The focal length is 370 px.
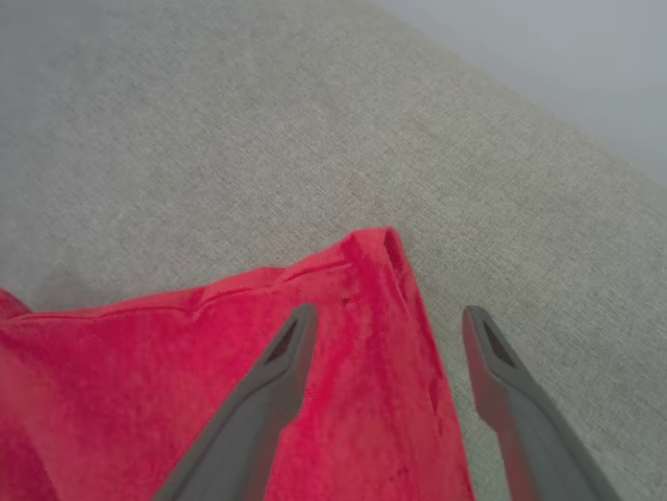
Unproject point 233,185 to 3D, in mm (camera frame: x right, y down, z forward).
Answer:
(-54, -35, 212)

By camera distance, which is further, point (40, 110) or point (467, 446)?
point (40, 110)

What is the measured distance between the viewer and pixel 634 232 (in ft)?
0.608

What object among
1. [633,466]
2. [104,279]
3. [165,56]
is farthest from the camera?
[165,56]

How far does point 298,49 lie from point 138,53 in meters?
0.105

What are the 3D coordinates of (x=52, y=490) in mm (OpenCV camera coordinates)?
(-122, 105, 172)

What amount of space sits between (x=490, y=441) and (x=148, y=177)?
22.0 centimetres

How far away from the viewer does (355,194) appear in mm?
203

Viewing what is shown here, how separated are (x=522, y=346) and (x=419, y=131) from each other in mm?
136

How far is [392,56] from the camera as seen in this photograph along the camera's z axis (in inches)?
9.83

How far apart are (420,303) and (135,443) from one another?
0.464ft

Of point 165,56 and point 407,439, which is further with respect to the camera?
point 165,56

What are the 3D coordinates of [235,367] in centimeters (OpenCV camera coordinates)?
(-4.5, 5.5, 18.0)

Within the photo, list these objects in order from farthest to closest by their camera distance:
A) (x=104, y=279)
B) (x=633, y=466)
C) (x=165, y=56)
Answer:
1. (x=165, y=56)
2. (x=104, y=279)
3. (x=633, y=466)

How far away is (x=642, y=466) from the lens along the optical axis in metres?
0.142

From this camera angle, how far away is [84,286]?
200 millimetres

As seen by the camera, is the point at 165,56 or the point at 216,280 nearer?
the point at 216,280

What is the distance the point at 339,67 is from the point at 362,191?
3.92 inches

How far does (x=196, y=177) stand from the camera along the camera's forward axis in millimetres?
216

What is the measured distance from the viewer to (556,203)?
0.194m

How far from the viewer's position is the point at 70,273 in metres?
0.204

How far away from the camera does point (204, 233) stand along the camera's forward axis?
0.202 m

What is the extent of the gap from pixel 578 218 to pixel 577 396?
0.314 feet
